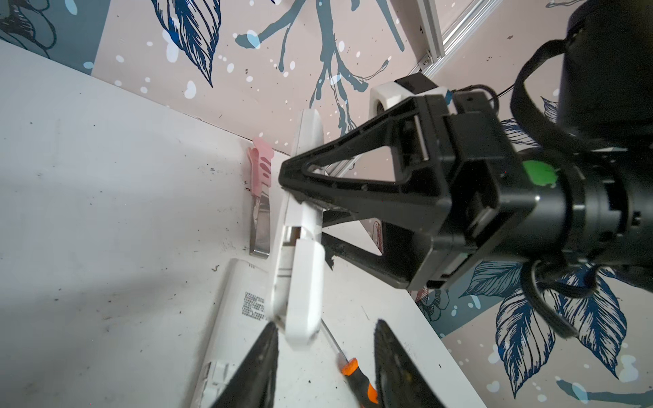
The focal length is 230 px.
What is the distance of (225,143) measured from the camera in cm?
39.6

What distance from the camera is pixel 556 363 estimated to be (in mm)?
433

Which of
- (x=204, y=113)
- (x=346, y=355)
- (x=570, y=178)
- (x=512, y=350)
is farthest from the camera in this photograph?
(x=512, y=350)

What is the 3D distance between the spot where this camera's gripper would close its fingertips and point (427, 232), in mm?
58

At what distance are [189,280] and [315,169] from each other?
160 millimetres

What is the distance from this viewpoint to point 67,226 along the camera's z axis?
0.164 m

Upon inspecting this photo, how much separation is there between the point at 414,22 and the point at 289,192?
594mm

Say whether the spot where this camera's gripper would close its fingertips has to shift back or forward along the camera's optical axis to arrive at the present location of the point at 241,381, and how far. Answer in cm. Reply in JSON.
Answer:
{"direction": "back", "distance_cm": 3.0}

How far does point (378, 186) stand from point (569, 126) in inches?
4.81

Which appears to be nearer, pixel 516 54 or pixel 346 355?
pixel 346 355

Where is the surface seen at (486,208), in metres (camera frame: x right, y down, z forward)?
(0.062, 0.004, 0.088)

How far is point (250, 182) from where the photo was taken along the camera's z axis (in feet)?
1.208

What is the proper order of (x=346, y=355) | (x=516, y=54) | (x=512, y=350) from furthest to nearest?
(x=516, y=54) > (x=512, y=350) > (x=346, y=355)

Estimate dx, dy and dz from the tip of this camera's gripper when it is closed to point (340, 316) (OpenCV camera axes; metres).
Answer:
(0.021, 0.097, 0.215)

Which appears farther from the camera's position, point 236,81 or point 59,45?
point 236,81

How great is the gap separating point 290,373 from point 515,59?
0.713 metres

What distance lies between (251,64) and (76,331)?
41.0 cm

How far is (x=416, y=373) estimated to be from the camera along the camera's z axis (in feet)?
0.218

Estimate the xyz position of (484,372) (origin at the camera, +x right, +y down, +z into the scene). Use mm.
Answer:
(343, 350, 494)

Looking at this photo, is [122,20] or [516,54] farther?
[516,54]

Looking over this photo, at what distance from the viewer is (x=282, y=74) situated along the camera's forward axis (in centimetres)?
45.6

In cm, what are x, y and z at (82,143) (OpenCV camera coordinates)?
(-22.6, -4.8, 21.3)

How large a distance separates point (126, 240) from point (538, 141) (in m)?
0.295

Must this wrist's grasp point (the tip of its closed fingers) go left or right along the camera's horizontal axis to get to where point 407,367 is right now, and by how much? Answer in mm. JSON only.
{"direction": "right", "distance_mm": 25}

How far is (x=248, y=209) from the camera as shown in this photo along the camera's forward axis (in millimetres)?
321

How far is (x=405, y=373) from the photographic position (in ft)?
0.217

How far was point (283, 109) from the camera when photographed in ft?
1.685
